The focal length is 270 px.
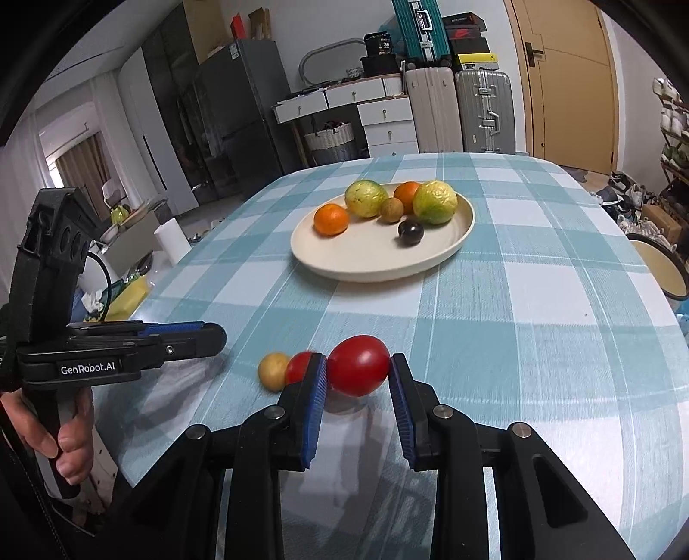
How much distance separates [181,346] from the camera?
14.6cm

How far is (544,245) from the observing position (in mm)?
225

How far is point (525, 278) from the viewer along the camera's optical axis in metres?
0.20

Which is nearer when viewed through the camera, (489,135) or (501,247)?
(501,247)

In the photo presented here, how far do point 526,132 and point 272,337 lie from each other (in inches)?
104.85

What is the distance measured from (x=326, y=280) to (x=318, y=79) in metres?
2.35

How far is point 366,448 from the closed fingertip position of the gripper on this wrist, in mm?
51

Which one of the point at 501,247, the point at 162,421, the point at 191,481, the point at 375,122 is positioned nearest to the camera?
the point at 191,481

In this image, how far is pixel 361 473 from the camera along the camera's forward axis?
0.408 ft

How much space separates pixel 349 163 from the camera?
58.8 cm

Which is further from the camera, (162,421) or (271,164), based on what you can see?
(271,164)

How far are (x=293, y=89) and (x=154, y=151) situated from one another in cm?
193.9

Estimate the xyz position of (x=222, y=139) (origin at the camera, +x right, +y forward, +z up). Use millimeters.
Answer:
(-1256, 1908, 1481)

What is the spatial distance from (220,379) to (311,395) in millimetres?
150

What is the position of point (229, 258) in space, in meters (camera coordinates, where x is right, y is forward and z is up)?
(-0.189, 0.358, 0.059)

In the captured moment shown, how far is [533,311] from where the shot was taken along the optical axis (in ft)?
0.57

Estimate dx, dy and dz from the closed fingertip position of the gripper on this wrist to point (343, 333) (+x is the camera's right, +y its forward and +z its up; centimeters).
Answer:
(-1.2, 7.6, 0.9)

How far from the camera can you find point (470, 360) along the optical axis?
0.16m

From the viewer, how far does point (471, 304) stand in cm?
19.6

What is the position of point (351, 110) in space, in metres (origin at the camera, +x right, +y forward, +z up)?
(-0.046, 1.701, 1.474)

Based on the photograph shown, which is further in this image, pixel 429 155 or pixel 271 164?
pixel 271 164

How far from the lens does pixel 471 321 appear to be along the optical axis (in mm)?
184

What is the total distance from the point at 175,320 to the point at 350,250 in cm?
23.7

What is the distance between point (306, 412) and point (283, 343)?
0.14 meters

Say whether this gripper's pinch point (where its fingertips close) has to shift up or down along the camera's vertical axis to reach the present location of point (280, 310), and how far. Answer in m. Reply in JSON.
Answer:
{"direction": "up", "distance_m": 0.025}

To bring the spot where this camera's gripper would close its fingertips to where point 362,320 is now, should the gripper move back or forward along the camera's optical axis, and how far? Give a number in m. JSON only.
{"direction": "forward", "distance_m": 0.082}

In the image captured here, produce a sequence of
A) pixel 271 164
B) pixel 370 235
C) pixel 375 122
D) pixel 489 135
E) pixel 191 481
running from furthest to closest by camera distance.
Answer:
pixel 271 164 → pixel 375 122 → pixel 489 135 → pixel 370 235 → pixel 191 481
